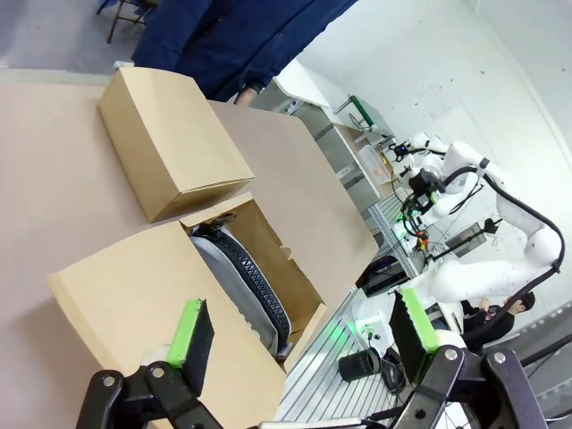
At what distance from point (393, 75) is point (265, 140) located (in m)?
2.971

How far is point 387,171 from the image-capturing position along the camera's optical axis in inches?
85.24

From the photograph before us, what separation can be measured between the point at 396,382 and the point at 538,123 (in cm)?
318.6

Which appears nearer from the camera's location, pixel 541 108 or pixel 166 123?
pixel 166 123

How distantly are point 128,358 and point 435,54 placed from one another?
12.324 ft

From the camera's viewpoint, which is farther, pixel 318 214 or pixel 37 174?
pixel 318 214

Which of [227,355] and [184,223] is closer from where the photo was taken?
[227,355]

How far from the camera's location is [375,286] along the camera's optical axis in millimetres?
2305

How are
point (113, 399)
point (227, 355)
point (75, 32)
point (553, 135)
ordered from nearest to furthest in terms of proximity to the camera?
point (113, 399) < point (227, 355) < point (75, 32) < point (553, 135)

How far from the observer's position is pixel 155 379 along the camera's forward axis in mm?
85

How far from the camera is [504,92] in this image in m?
2.696

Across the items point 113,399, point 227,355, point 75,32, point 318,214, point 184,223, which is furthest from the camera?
point 75,32

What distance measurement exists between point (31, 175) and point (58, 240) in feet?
0.322

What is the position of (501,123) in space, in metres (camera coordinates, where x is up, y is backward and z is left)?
(1.004, -2.780, -2.273)

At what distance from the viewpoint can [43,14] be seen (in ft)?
3.970

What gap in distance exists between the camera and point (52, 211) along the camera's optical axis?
1.100 feet

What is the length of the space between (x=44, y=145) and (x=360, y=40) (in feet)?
10.317

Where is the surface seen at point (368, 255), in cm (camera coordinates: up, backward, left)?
(-11.9, -104.9, -27.5)

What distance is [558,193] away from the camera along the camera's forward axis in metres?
2.598

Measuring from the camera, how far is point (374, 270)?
230.6cm

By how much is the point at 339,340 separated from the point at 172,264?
72.1 cm

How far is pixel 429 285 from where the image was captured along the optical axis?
35.10 inches

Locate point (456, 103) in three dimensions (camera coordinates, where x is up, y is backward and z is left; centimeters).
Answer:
(123.6, -297.8, -181.7)
